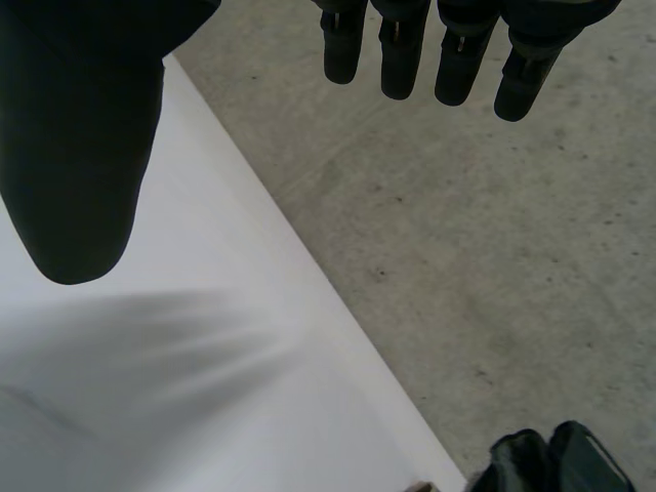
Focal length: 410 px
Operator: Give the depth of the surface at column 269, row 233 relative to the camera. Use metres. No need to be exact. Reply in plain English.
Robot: The depth of the surface at column 269, row 233 is 0.54 metres.
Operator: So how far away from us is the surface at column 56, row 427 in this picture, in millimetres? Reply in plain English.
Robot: The surface at column 56, row 427 is at a depth of 155 millimetres.
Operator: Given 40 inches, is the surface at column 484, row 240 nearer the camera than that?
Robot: yes
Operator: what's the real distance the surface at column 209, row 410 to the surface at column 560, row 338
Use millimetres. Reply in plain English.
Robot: The surface at column 209, row 410 and the surface at column 560, row 338 are 507 millimetres apart.
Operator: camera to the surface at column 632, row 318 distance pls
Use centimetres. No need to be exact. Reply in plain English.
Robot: The surface at column 632, row 318 sits 53 centimetres from the camera.
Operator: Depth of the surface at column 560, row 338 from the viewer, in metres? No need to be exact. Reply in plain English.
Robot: The distance between the lens and the surface at column 560, row 338 is 0.55 metres.
